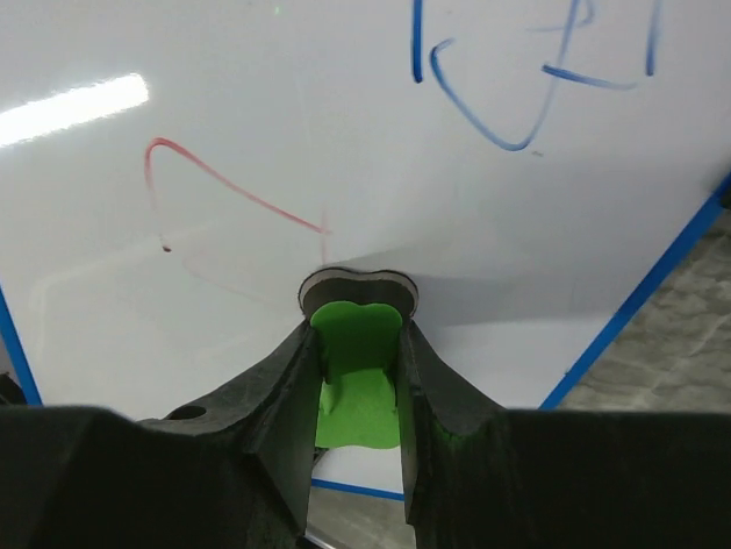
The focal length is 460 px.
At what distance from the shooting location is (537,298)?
5.73 inches

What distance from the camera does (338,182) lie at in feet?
0.385

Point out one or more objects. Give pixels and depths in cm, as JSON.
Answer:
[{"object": "green eraser", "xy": [357, 346], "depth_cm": 13.4}]

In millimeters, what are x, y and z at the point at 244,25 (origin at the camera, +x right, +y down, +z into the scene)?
(-25, -52, 96)

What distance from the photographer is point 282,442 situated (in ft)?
0.266

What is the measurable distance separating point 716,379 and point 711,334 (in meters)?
0.020

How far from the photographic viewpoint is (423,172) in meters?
0.114

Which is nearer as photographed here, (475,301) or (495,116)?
(495,116)

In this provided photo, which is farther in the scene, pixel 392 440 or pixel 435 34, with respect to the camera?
pixel 392 440

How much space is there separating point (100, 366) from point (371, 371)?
0.114 meters

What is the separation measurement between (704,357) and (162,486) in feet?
0.636

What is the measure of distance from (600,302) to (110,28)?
0.156 meters

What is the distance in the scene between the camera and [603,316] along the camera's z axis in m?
0.154

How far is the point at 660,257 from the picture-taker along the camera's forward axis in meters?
0.141

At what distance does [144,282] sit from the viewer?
0.147 metres

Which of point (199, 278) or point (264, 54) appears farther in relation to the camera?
point (199, 278)

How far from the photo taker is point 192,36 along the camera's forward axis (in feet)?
0.321

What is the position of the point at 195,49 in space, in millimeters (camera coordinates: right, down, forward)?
(-37, -49, 99)
